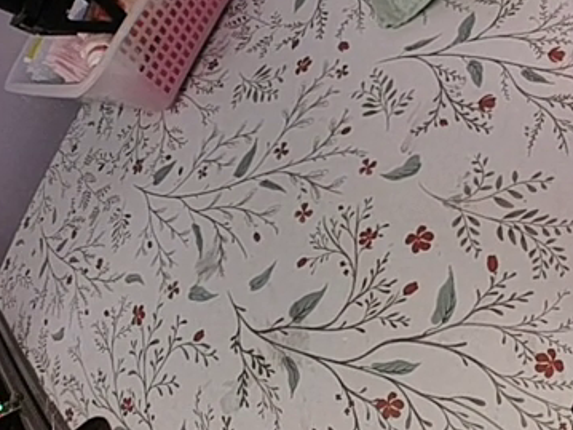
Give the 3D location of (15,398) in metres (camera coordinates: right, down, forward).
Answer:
(-0.294, 0.201, 0.519)

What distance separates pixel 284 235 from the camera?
37.5 centimetres

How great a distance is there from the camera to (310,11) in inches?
18.08

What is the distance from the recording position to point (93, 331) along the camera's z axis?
481 millimetres

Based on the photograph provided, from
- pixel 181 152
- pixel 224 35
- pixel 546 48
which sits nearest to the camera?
pixel 546 48

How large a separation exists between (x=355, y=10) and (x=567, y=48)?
19.0cm

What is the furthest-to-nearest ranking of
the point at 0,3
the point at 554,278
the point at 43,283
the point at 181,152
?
the point at 43,283 → the point at 181,152 → the point at 0,3 → the point at 554,278

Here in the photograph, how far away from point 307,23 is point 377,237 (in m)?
0.226

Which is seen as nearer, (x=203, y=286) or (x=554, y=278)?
(x=554, y=278)

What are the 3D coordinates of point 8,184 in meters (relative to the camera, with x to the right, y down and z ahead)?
(-0.415, -0.038, 0.740)

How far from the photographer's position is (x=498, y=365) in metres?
0.250

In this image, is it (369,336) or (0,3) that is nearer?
(369,336)

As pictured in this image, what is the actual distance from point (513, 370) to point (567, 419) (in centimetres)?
3.8

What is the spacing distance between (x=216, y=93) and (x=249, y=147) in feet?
0.318

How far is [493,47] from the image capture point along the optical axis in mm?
322

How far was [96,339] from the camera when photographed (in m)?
0.474

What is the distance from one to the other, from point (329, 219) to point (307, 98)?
0.112 meters

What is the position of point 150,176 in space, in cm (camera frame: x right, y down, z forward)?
(-13.1, -3.6, 51.6)

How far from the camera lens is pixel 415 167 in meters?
0.327

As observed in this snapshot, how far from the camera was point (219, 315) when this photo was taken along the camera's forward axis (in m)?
0.385

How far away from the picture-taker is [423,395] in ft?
0.883

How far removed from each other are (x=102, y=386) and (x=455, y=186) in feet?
1.107

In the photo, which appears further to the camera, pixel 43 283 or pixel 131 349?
pixel 43 283
